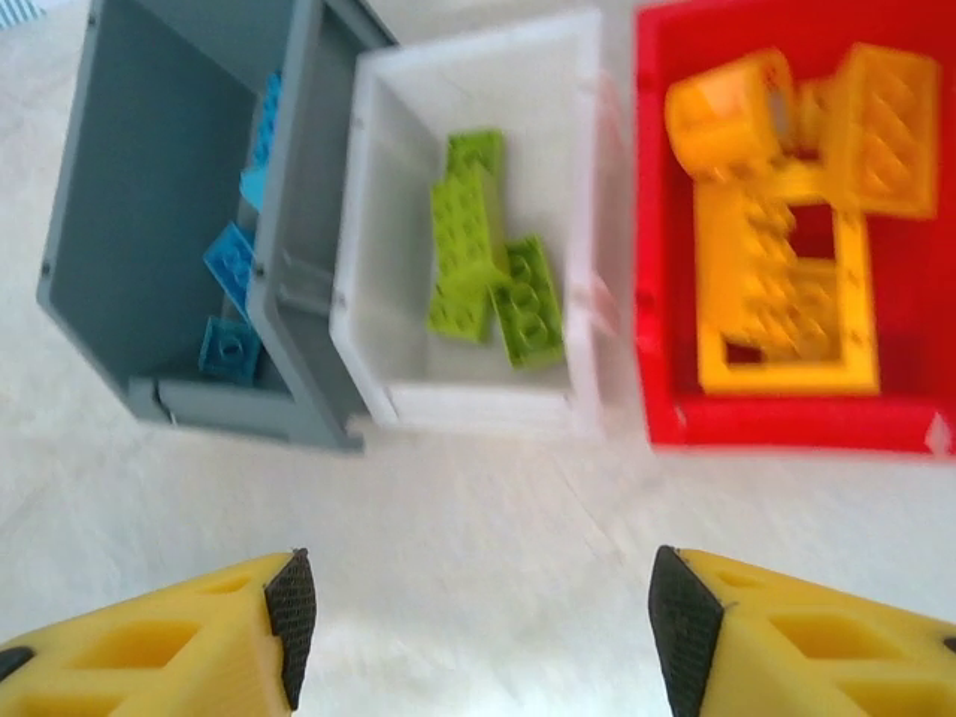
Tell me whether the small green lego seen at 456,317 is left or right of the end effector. Left.
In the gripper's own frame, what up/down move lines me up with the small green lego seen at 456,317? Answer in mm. 44 millimeters down.
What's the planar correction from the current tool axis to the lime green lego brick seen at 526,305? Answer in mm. 26 millimeters right and 34 millimeters down.
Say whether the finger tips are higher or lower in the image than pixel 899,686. Higher.
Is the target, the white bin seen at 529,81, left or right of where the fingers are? Right.
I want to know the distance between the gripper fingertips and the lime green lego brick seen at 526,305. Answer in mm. Around 217 millimeters.
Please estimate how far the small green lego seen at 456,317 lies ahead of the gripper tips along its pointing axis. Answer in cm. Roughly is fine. Around 22 centimeters.
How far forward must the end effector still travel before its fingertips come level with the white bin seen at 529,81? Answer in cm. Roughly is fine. Around 25 centimeters.
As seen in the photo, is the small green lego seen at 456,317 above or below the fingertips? Above.
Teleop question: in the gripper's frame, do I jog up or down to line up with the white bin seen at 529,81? Up.
